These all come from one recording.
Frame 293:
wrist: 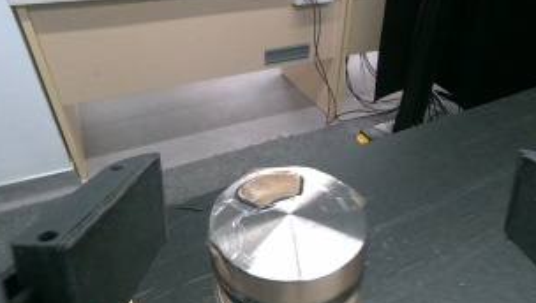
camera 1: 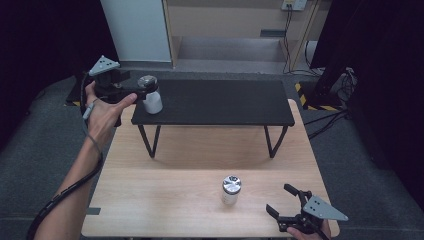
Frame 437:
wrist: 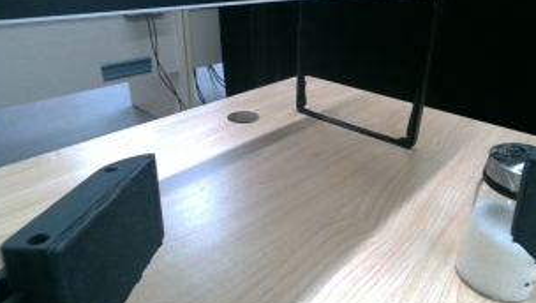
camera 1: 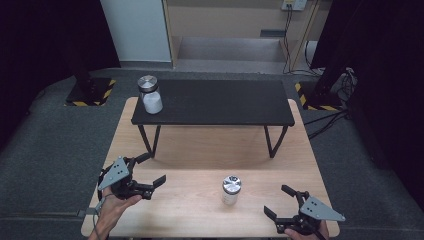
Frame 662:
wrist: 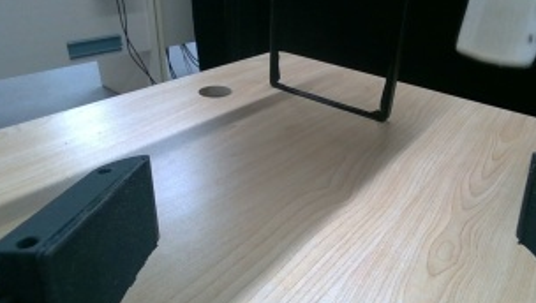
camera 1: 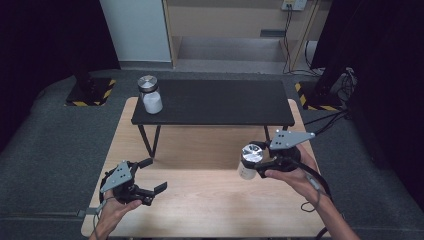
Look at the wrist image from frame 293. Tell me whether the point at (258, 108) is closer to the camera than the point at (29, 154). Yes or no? no
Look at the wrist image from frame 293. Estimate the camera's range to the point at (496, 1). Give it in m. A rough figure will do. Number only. 1.2
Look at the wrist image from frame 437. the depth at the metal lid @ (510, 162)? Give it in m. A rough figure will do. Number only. 0.3
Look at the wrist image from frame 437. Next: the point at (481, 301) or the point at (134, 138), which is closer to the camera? point at (481, 301)
